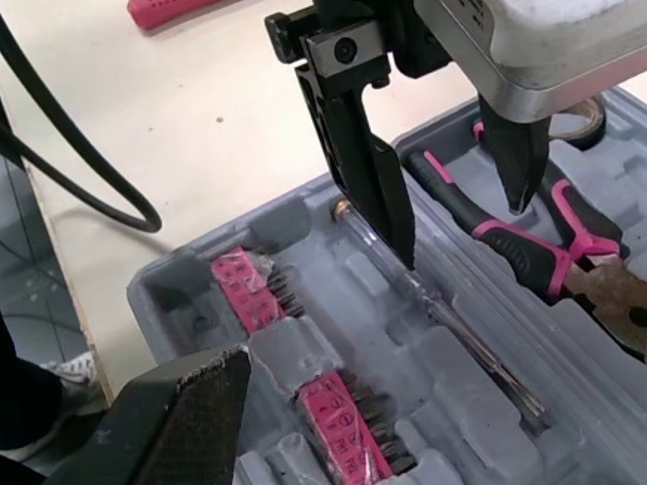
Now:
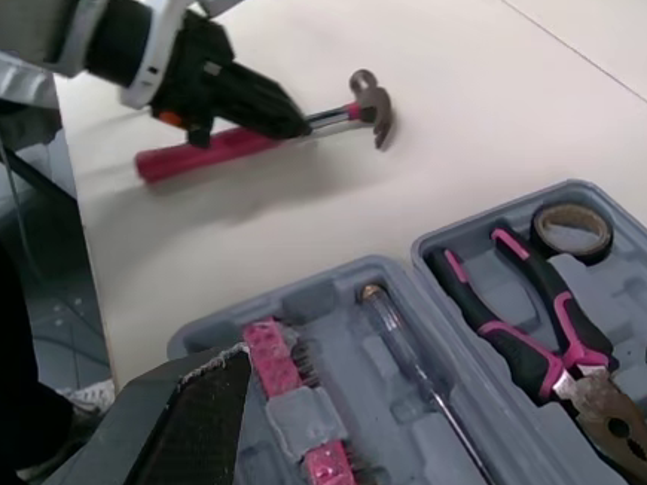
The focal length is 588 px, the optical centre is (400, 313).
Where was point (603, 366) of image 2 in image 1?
[614, 254]
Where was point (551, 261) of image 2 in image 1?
[541, 150]
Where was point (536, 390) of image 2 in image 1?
[544, 288]
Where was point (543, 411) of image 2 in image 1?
[556, 309]
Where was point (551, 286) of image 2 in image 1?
[545, 176]
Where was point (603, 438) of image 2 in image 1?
[625, 330]
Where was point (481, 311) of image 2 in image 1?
[472, 212]
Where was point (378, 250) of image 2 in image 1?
hidden
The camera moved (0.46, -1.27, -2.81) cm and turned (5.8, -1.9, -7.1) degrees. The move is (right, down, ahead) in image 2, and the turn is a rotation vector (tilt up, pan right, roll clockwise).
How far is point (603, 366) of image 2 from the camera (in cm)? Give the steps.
Same point in image 1: (614, 254)
Lens distortion: small
Corrected for the turn = (614, 254) rotated by (-5.8, 1.9, 7.1) degrees = (638, 342)
Shift in x = 638 - 603 = 35 px
Pixels from centre = 638 - 400 = 238 px
Depth = (focal length · move right - pixels from centre · move ahead) / shift = (588 · 0.46 - 238 · (-2.81)) / 35 = (270.48 - (-668.78)) / 35 = 939.26 / 35 = 26.8 cm
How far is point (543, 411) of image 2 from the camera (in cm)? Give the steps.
Same point in image 1: (556, 309)
Lens distortion: small
Corrected for the turn = (556, 309) rotated by (-5.8, 1.9, 7.1) degrees = (574, 390)
Shift in x = 574 - 543 = 31 px
Pixels from centre = 574 - 400 = 174 px
Depth = (focal length · move right - pixels from centre · move ahead) / shift = (588 · 0.46 - 174 · (-2.81)) / 31 = (270.48 - (-488.94)) / 31 = 759.42 / 31 = 24.5 cm
